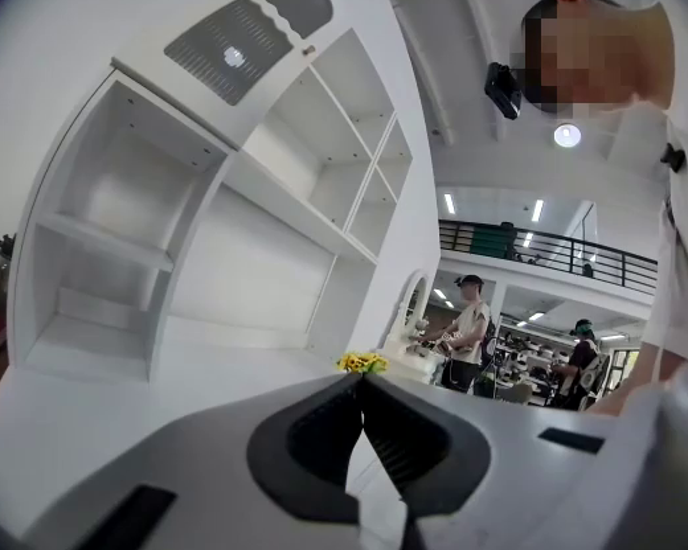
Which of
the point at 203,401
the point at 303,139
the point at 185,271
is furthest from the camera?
the point at 303,139

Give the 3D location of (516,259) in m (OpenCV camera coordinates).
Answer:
(3.597, -0.330, 3.338)

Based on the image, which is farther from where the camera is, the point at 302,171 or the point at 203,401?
the point at 302,171

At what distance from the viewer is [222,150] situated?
1.061 ft

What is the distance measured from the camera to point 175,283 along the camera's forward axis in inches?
12.31

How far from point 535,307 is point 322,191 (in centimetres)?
597.2

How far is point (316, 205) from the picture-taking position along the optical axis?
770 mm

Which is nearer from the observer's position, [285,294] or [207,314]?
[207,314]

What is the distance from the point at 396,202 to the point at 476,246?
404.1 centimetres

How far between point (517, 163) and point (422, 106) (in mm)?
2822

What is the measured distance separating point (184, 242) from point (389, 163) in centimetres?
106.0

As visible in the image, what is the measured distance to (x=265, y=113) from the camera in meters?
0.347

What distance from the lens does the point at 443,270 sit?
160.19 inches

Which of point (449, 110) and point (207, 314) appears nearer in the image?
point (207, 314)

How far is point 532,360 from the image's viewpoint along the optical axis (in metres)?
2.666

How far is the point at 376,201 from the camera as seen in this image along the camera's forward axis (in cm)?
98.0

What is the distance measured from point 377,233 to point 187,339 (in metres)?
0.867

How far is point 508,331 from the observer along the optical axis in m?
3.296

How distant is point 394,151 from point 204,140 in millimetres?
940

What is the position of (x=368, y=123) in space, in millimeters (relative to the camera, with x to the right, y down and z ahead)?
(103, -693, 780)

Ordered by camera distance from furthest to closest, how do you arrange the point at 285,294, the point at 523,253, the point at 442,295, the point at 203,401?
1. the point at 442,295
2. the point at 523,253
3. the point at 285,294
4. the point at 203,401

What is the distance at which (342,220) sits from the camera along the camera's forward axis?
67.8cm

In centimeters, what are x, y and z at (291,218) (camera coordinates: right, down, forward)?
(-18.3, -19.6, 67.7)
